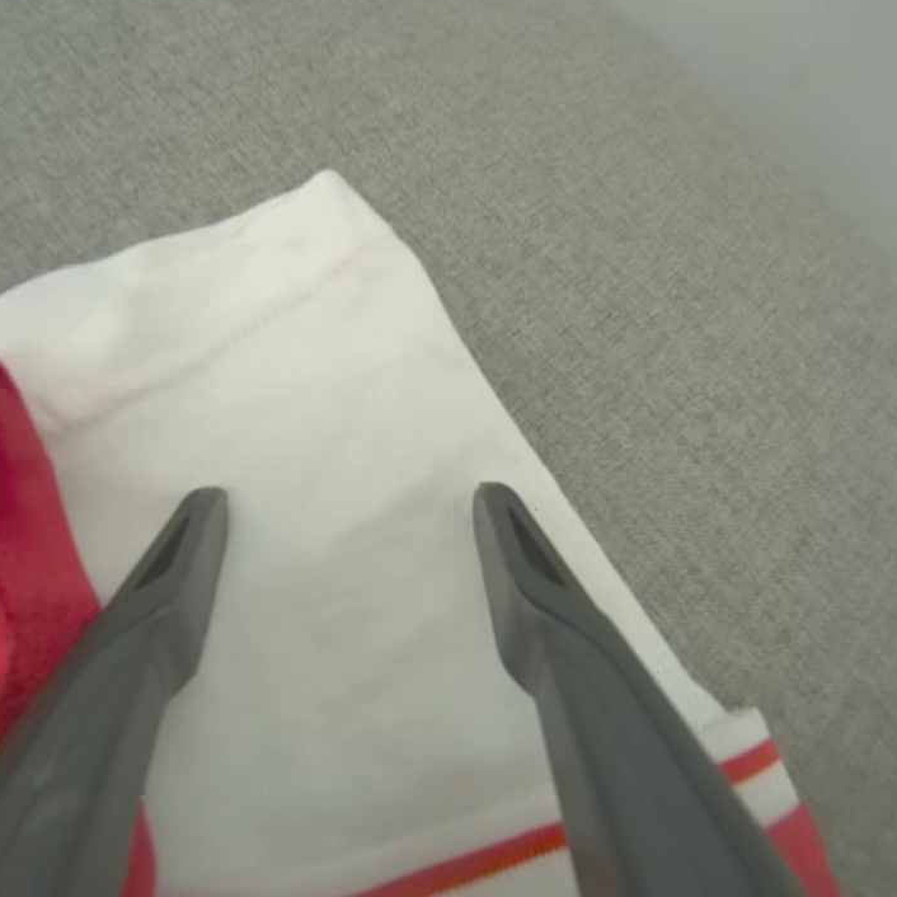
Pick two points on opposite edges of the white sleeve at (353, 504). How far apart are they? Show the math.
Actual size ~ 12.0 cm
Opposite edges: (248, 210), (477, 851)
Apparent size = sqrt((477 - 248)**2 + (851 - 210)**2) = 681 px
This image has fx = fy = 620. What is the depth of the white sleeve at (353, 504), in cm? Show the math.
Distance from the camera = focal length * actual size / apparent size = 620 * 12.0 / 681 = 10.9 cm
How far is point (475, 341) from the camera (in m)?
0.119
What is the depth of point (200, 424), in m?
0.110
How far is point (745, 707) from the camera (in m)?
0.102
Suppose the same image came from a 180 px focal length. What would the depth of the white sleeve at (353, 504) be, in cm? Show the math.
Distance from the camera = focal length * actual size / apparent size = 180 * 12.0 / 681 = 3.2 cm
